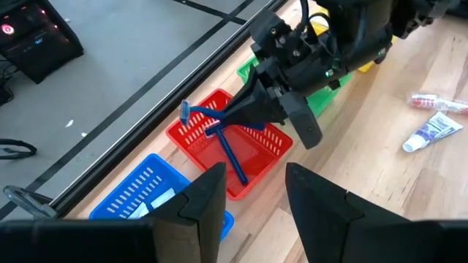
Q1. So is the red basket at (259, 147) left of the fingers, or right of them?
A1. right

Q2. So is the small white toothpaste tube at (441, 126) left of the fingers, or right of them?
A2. right

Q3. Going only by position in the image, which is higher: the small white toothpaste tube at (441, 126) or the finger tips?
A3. the small white toothpaste tube at (441, 126)

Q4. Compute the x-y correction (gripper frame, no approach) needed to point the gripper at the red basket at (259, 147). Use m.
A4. right by 0.026 metres / down by 0.092 metres

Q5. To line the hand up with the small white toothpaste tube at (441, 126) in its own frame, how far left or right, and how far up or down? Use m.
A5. right by 0.293 metres / down by 0.053 metres

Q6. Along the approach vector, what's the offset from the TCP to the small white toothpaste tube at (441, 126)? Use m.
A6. 0.234 metres

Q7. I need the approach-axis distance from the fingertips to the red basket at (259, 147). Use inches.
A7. 9.8 inches

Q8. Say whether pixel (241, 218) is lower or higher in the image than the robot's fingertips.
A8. lower

